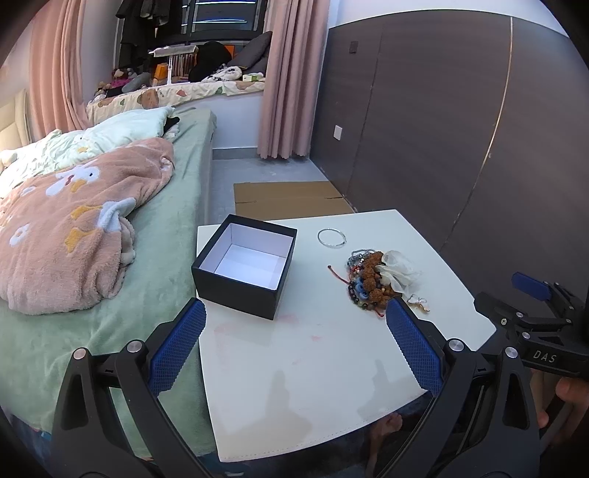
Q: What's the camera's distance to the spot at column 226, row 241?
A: 33.6 centimetres
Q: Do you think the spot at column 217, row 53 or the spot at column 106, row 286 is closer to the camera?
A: the spot at column 106, row 286
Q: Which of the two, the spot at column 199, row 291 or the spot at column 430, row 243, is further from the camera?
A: the spot at column 430, row 243
